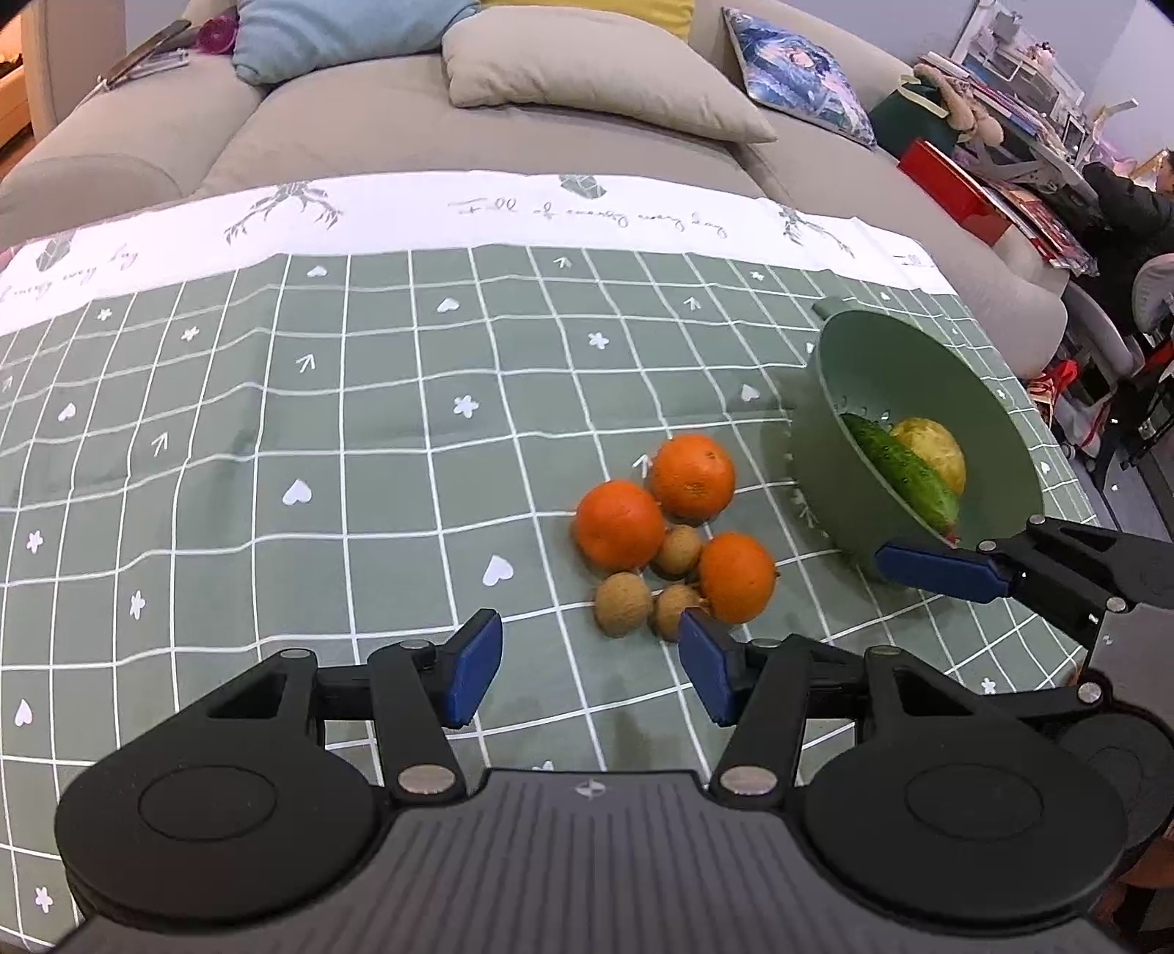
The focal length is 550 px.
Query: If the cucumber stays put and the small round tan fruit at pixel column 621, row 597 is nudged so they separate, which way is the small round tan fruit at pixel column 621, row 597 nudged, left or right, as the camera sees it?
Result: left
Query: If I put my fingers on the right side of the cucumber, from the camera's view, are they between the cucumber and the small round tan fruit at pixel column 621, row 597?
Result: no
